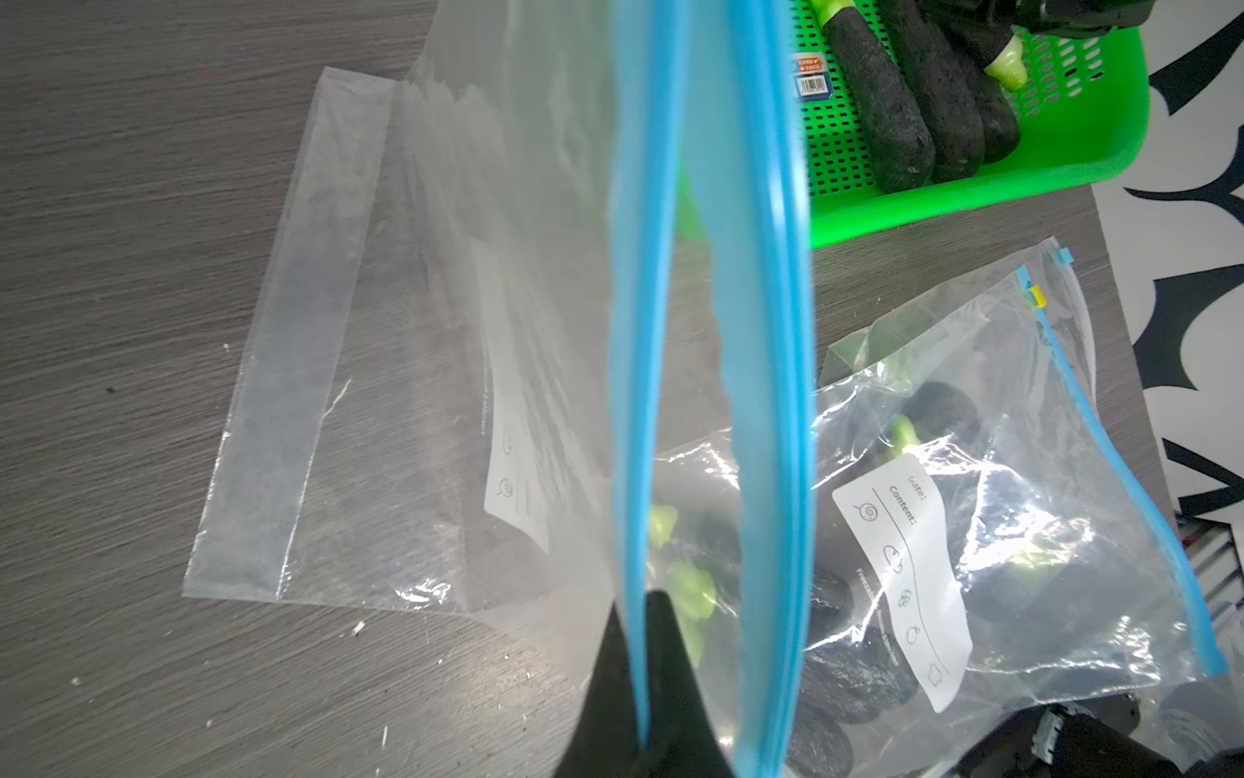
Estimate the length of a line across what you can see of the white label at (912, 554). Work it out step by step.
Physical size ≈ 12.7 cm
Opposite edges: (874, 469), (964, 671)
Apparent size = √((964 - 874)² + (671 - 469)²) = 221 px
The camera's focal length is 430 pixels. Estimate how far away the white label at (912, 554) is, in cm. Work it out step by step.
Depth = focal length · physical size / apparent size = 430 · 12.7 / 221 = 24.7 cm
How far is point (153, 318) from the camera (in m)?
0.210
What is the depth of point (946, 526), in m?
0.246
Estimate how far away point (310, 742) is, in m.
0.220
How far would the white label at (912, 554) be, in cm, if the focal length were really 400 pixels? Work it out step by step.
Depth = focal length · physical size / apparent size = 400 · 12.7 / 221 = 23.0 cm
